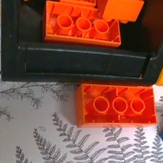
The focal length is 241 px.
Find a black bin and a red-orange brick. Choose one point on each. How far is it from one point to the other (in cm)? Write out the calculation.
Black bin: pixel (79, 60), depth ≈ 17.0 cm
Red-orange brick: pixel (115, 105), depth ≈ 19.6 cm
Difference across the image ≈ 4.4 cm
Depth difference = 19.6 - 17.0 = 2.6 cm
Total distance = sqrt(difference across the image^2 + depth difference^2) = sqrt(4.4^2 + 2.6^2) = 5.1 cm
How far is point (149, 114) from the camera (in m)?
0.20
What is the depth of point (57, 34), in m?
0.20
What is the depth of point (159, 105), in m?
0.23
